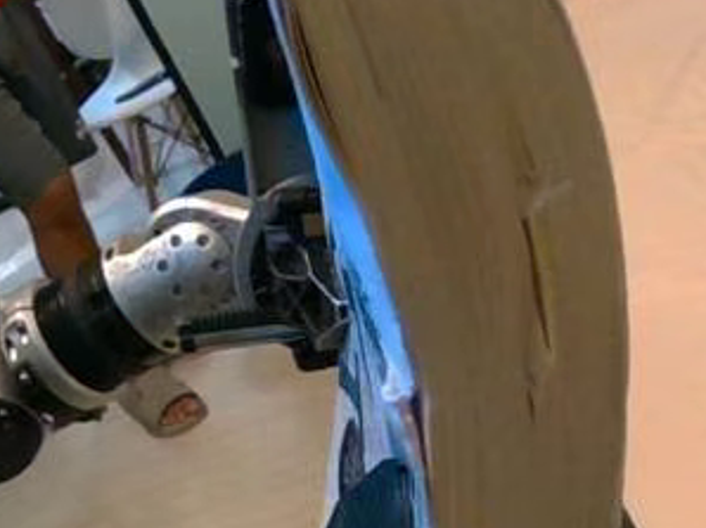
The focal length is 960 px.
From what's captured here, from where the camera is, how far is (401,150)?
67 millimetres

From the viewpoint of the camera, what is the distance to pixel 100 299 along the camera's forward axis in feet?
1.362

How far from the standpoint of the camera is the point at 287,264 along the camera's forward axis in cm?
32.0

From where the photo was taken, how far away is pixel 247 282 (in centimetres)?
35.3

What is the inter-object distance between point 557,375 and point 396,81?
0.023 meters

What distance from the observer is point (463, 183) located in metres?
0.066

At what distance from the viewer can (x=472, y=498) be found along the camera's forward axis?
6.3 cm

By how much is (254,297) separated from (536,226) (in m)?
0.288

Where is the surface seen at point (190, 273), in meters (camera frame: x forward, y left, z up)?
(0.400, 0.067, -0.004)

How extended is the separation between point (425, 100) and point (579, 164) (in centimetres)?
1.1

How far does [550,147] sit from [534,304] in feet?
0.035

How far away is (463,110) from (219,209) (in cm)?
34.1

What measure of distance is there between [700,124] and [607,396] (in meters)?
0.920

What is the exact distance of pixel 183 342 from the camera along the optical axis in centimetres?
41.7

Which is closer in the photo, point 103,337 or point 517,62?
point 517,62

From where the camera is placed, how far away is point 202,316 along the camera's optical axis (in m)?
0.408

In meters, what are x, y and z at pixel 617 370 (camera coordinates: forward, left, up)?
(0.064, -0.018, -0.007)

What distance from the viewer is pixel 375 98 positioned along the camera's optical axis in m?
0.067

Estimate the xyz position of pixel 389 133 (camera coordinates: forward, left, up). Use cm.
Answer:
(6.7, -0.3, 0.9)

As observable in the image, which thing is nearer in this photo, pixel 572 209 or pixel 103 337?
pixel 572 209
